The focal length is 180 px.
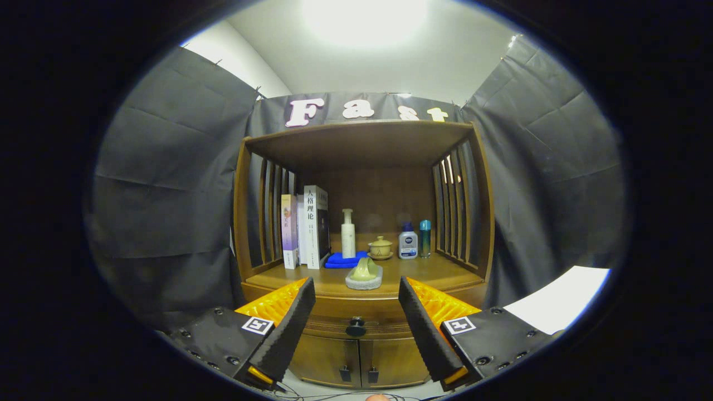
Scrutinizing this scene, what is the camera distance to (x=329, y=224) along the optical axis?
66.5cm

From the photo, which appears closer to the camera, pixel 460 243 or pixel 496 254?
pixel 460 243

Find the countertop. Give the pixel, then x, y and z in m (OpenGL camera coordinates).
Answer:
[423, 269], at (0.167, -0.190, -0.444)

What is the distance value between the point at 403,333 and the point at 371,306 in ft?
0.35

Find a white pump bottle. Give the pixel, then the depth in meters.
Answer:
(347, 234), 0.557 meters

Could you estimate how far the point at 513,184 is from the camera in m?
0.79

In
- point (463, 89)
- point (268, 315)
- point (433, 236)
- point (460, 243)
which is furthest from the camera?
point (463, 89)

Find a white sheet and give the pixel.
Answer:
[559,306]

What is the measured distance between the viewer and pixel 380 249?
0.56 meters

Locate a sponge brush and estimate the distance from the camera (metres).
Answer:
(365, 276), 0.338 metres

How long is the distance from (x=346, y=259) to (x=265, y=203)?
0.30m

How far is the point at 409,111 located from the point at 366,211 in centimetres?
86.0

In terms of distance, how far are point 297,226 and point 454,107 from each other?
140.1 centimetres

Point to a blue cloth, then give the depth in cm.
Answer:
(344,263), 49.3 cm

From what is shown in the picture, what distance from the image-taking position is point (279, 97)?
0.98 metres

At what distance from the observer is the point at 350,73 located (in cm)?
134.6

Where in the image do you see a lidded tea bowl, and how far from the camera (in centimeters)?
[381, 248], 55.8 centimeters

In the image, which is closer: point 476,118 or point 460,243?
point 460,243

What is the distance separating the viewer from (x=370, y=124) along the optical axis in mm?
336

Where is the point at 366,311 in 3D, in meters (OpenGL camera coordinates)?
(0.011, -0.220, -0.287)

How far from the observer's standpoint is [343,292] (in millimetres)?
329

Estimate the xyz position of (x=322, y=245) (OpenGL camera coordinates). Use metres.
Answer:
(-0.116, -0.130, -0.536)

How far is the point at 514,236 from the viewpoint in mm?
739
